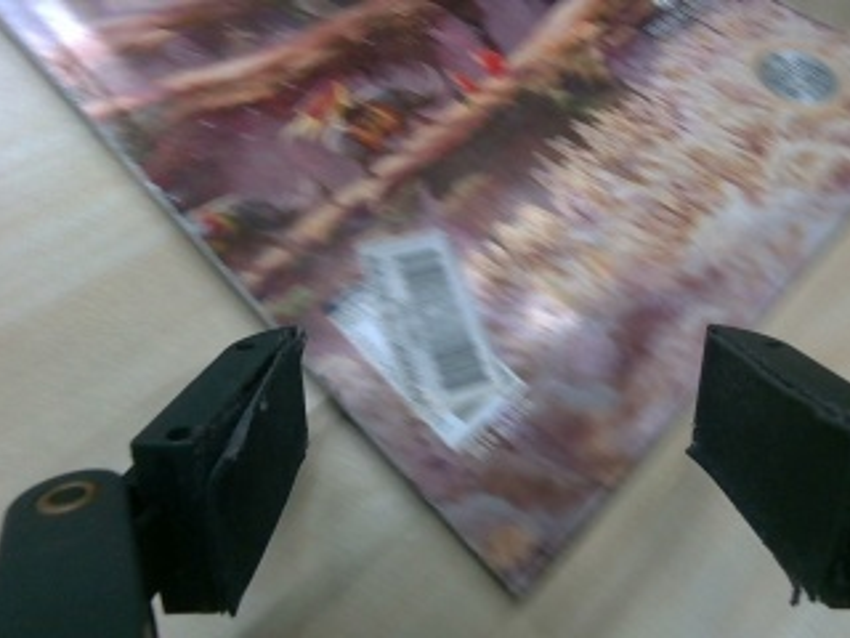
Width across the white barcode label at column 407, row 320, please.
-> 2.4 cm
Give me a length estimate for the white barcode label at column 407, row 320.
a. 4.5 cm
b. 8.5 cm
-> a
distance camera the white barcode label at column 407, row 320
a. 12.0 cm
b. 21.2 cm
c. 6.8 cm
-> a
